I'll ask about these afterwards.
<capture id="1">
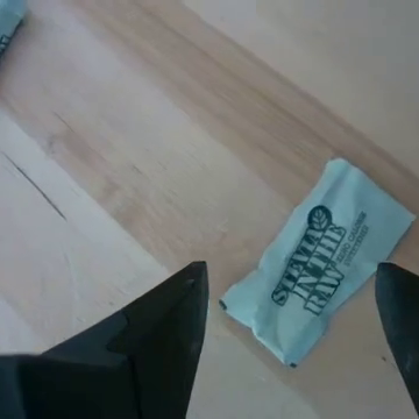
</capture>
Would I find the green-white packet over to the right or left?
Right
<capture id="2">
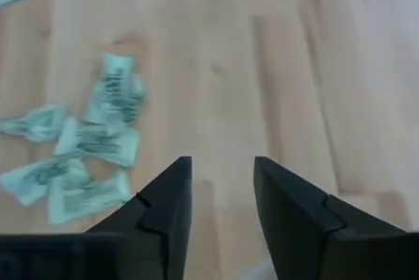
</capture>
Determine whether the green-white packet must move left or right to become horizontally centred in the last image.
Right
